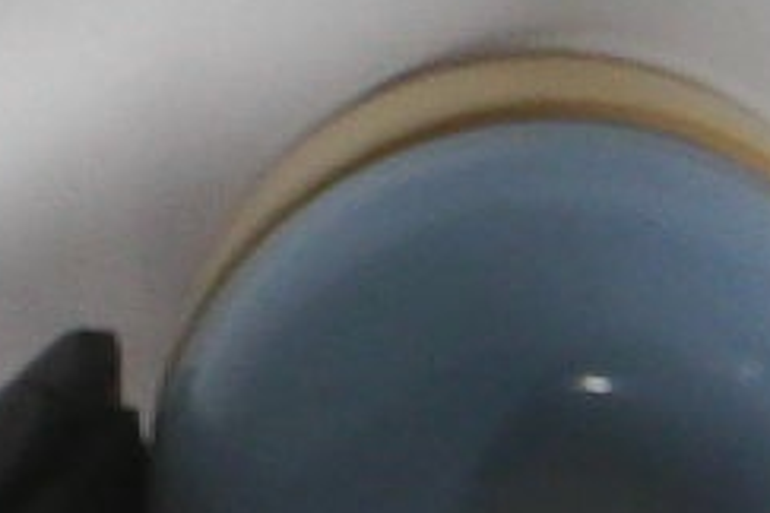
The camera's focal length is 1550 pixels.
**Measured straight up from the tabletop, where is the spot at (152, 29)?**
About 0.0 inches

